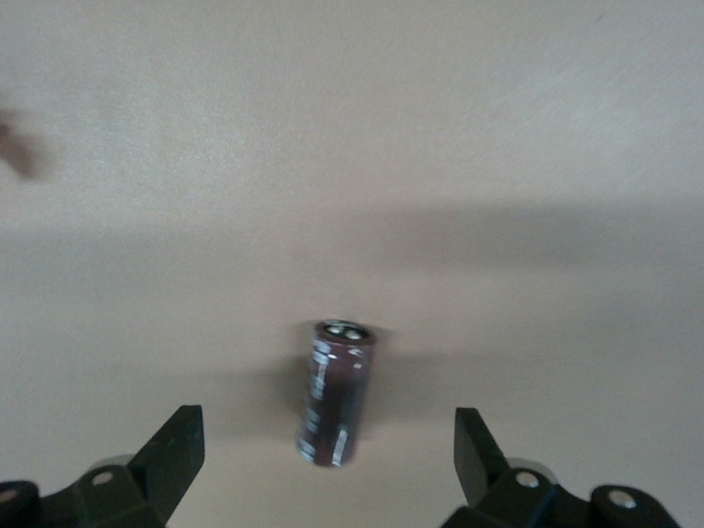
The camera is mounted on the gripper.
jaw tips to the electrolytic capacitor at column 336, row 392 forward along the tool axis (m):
0.025
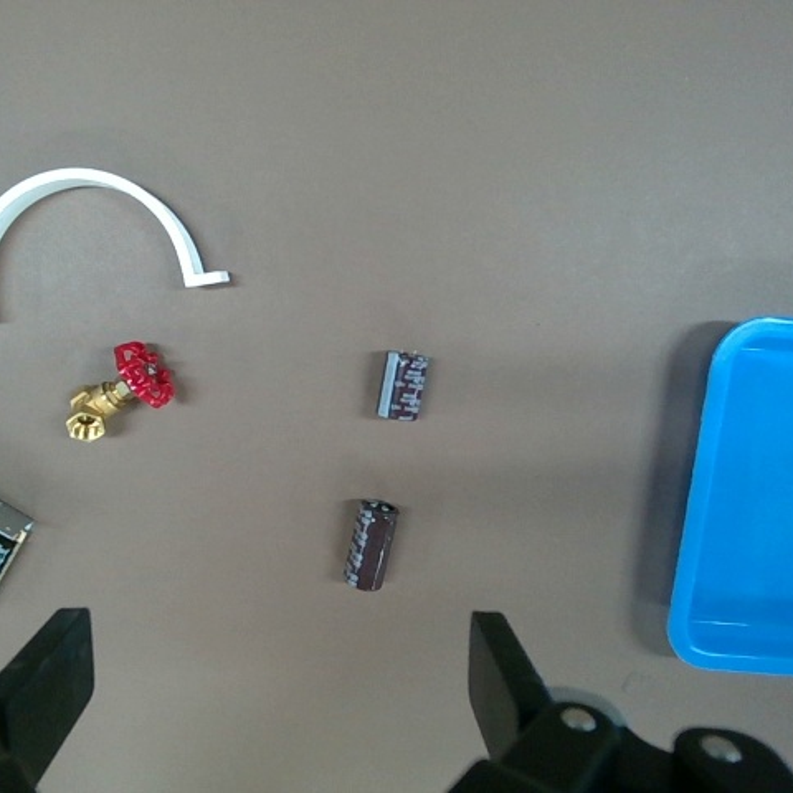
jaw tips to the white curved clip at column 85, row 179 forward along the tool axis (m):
0.287
